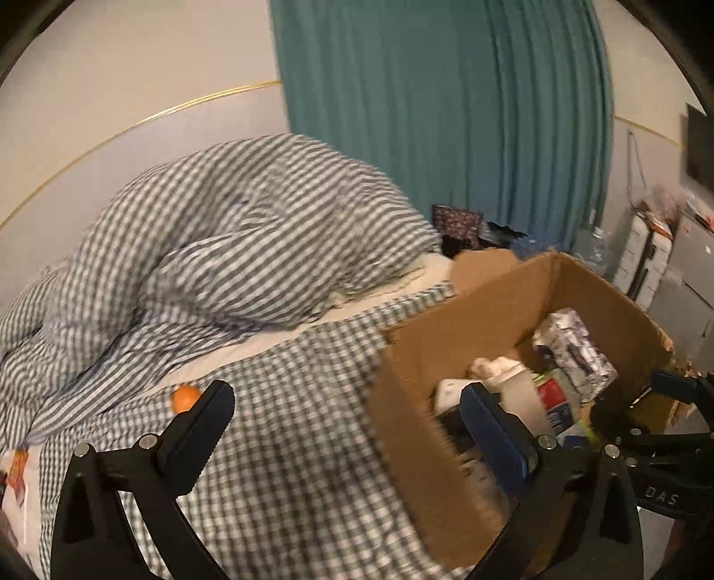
By what amount is the teal curtain at <446, 134> deeper than the heaped checked duvet at <232, 232>, in cm?
109.9 cm
From the camera's point of view, how much farther is the spot at pixel <502, 181> than the orange ball at <185, 398>, in cm?
145.5 cm
the depth at the spot at pixel <155, 304>, in cm?
40.5 cm
distance from camera to the spot at pixel <364, 68>, in cm?
106.3 cm
Compute the depth of the spot at pixel <250, 395> in camera coordinates. Give it in cm.
39.8 cm
I want to know how far the heaped checked duvet at <232, 232> is from the teal curtain at <446, 134>. Give it in cm.
172.6 cm
Tell me if the spot at pixel <419, 423> is nearer to the camera than 30 cm.
yes
